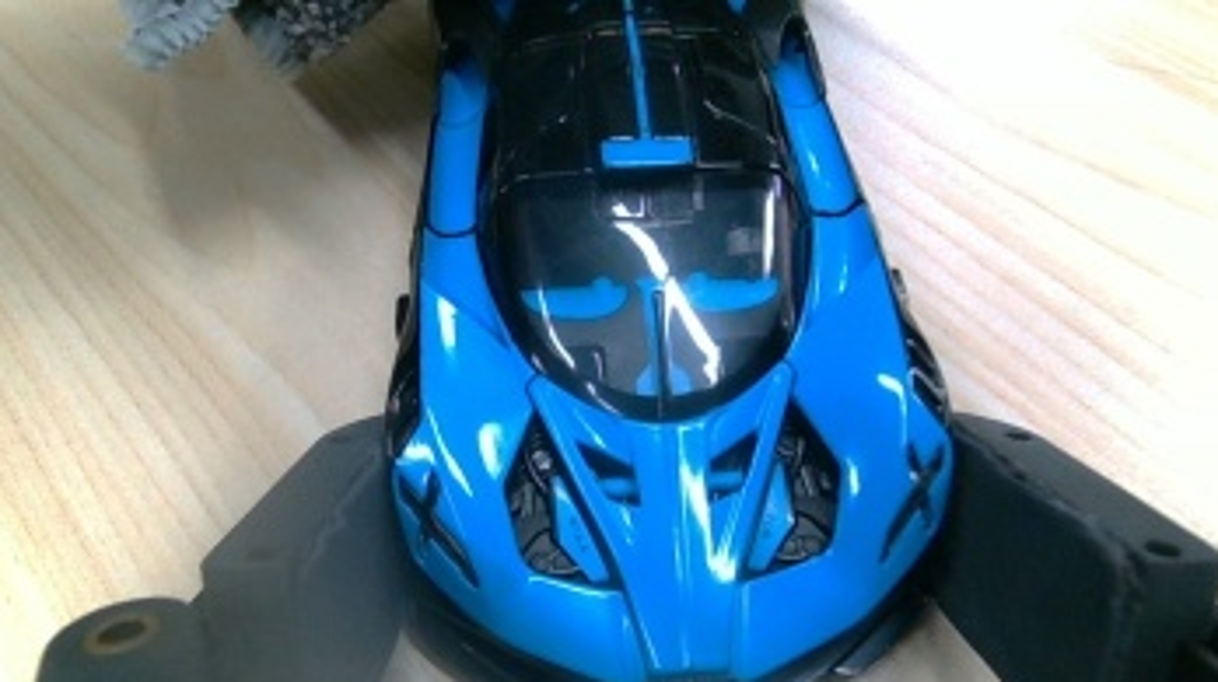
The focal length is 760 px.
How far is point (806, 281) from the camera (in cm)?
8.6
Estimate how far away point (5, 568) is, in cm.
10.6
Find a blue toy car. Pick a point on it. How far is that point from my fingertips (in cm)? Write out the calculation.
Where the fingertips would meet: pixel (661, 463), depth ≈ 11.2 cm
Blue toy car: pixel (670, 445), depth ≈ 7.8 cm
Forward = object depth − fingertip depth = 7.8 − 11.2 = -3.4 cm
Right of the fingertips ≈ -0.2 cm
Down from the fingertips ≈ -0.4 cm
Distance = √(forward² + right² + down²) = √((-3.4)² + (-0.2)² + (-0.4)²) = 3.4 cm
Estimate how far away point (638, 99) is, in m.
0.088
